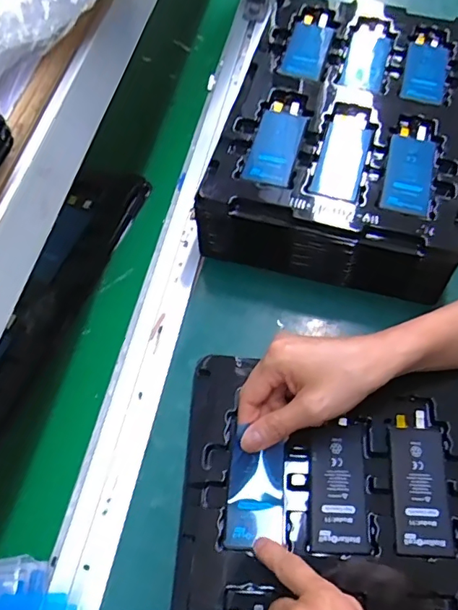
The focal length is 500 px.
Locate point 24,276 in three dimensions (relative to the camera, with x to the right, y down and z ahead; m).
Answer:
(-0.102, -0.013, 0.267)

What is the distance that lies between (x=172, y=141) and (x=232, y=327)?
0.887ft

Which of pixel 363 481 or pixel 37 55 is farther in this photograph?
pixel 363 481

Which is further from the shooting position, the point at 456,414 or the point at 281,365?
the point at 456,414

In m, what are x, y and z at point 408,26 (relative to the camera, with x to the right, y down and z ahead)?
(0.196, -0.296, 0.574)

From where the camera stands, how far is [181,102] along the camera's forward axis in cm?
63.7

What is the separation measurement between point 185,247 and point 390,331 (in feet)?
0.768

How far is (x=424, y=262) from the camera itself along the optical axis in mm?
422

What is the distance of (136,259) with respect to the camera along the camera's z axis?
519 mm

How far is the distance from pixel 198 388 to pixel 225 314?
0.091m

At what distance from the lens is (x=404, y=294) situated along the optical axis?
0.461 metres

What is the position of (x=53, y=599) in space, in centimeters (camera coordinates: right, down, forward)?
(-11.5, 19.2, 31.5)

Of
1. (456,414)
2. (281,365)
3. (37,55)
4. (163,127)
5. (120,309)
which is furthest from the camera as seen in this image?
(163,127)

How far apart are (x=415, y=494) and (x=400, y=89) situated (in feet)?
1.277

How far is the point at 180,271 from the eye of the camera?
50.7 cm

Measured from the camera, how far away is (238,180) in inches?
18.01

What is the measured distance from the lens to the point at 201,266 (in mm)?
507

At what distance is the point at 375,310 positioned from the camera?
472 millimetres

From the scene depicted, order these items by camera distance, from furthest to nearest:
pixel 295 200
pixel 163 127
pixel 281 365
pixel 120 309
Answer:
pixel 163 127
pixel 120 309
pixel 295 200
pixel 281 365

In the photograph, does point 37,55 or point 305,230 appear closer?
point 37,55

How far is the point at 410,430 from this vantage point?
383 millimetres

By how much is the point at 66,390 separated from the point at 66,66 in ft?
0.849

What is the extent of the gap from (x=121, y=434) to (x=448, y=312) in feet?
0.921
